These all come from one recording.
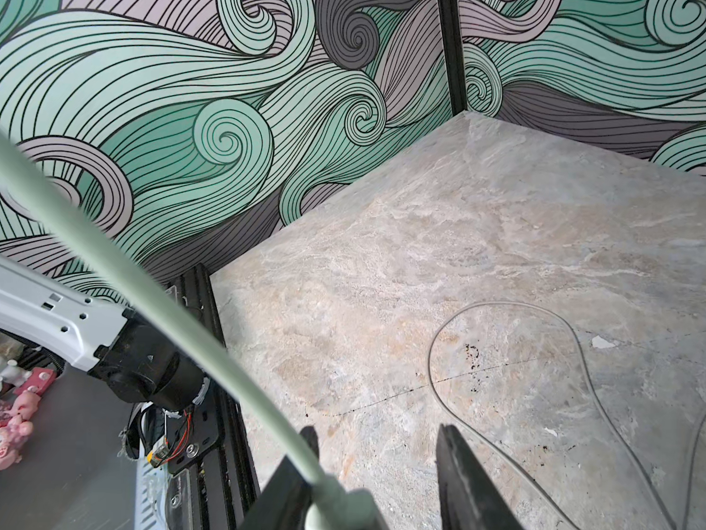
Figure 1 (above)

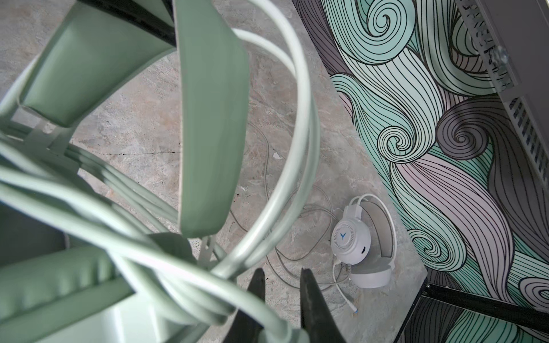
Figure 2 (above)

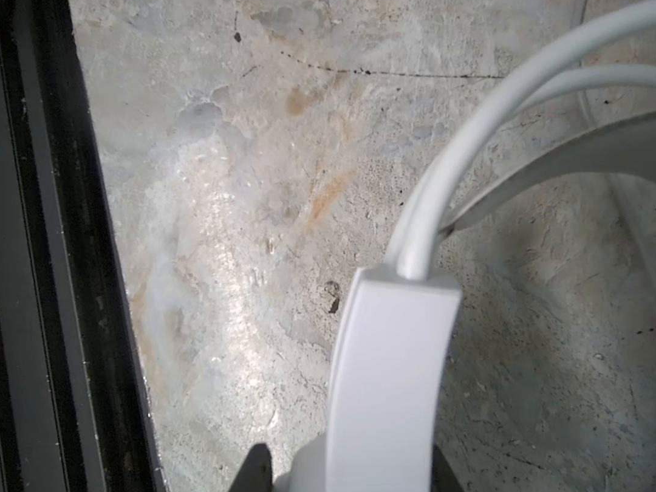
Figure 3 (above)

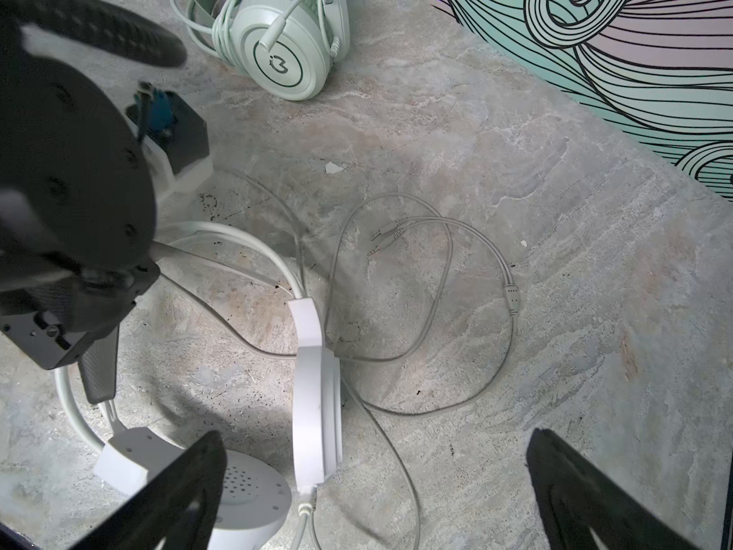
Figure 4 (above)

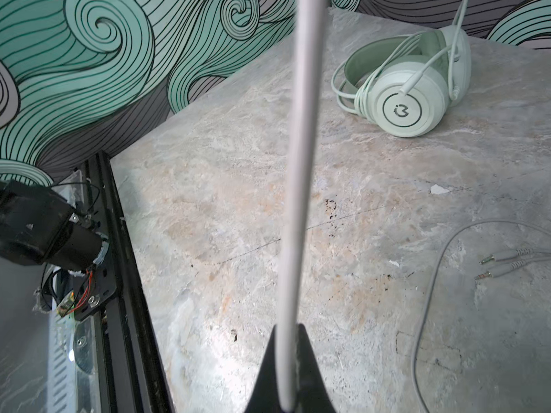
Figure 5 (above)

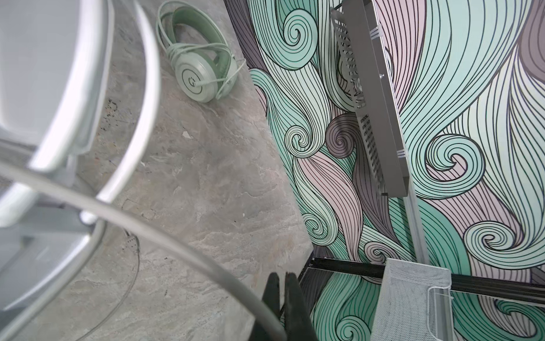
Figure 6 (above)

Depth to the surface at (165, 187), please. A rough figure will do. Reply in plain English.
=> The depth is 43 centimetres.
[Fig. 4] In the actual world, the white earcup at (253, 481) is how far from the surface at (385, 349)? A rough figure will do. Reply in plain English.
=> I'd say 15 centimetres.
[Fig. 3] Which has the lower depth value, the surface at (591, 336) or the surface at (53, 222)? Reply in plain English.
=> I'd say the surface at (591, 336).
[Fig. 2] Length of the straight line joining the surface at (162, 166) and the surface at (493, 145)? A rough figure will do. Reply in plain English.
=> It's about 69 centimetres.
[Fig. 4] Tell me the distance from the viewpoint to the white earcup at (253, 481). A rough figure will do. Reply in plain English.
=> Roughly 24 centimetres.
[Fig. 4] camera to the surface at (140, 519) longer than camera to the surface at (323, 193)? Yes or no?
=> No
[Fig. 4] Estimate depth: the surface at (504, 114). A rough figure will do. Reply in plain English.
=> 42 centimetres, roughly.
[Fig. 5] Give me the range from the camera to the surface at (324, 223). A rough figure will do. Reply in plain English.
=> I'd say 32 centimetres.
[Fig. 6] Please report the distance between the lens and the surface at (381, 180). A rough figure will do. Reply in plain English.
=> It's about 45 centimetres away.
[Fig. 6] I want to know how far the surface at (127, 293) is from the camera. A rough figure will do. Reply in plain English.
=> 35 centimetres.
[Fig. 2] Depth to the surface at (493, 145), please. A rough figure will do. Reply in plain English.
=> Looks like 42 centimetres.
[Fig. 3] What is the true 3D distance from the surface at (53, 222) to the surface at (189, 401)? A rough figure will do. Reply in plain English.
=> They're about 10 centimetres apart.
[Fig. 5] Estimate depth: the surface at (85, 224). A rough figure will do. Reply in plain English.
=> The depth is 45 centimetres.
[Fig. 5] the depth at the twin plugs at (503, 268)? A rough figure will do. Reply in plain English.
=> About 23 centimetres.
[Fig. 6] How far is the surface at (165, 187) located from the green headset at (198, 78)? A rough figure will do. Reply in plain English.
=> That's roughly 23 centimetres.
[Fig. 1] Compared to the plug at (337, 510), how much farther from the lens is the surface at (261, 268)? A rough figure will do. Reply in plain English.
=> Close to 58 centimetres.
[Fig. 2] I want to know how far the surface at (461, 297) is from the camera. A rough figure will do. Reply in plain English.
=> 58 centimetres.
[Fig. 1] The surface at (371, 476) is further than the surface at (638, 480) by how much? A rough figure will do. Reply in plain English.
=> 8 centimetres, approximately.
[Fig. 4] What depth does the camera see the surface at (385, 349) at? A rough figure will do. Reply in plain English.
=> It's roughly 32 centimetres from the lens.
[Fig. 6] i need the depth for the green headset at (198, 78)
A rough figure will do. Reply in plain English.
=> It's roughly 44 centimetres from the lens.
